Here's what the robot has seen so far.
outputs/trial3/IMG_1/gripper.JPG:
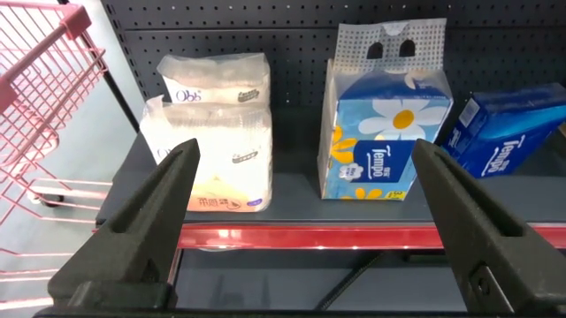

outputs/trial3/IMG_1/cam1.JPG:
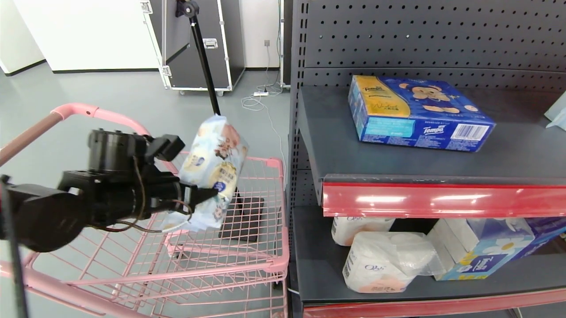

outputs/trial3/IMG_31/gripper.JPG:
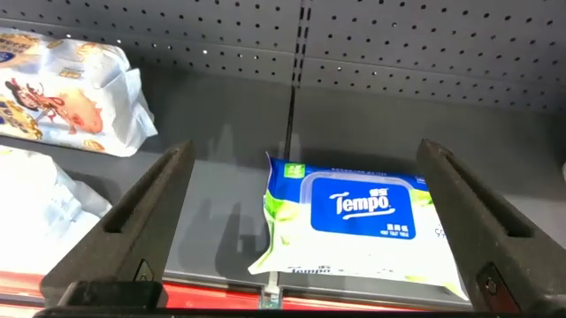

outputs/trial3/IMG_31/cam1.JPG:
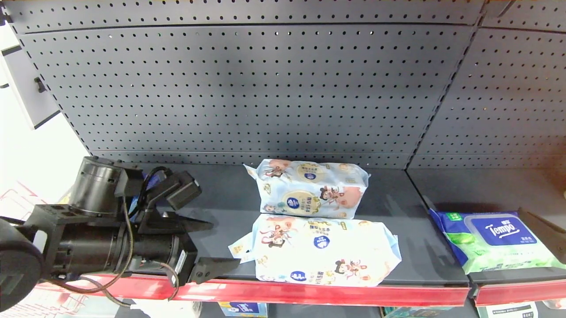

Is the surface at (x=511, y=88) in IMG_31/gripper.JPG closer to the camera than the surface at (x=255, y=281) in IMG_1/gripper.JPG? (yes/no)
Yes.
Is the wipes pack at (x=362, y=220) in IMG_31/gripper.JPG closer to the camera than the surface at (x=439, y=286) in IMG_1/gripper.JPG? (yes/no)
Yes.
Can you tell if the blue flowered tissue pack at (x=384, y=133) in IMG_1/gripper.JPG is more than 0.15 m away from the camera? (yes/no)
Yes.
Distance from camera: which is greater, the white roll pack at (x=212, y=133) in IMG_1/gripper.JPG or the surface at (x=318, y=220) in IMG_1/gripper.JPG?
The surface at (x=318, y=220) in IMG_1/gripper.JPG.
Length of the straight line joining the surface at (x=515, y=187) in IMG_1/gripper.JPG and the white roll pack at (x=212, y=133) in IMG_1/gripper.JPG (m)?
About 0.514 m.
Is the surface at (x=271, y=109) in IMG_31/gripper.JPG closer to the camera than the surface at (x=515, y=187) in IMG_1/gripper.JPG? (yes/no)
Yes.
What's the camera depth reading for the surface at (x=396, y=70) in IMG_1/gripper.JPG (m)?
About 0.358 m.
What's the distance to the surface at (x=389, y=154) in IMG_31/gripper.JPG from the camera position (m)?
About 0.393 m.
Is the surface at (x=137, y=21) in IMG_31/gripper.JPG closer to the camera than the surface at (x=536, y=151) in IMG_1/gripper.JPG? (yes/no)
Yes.
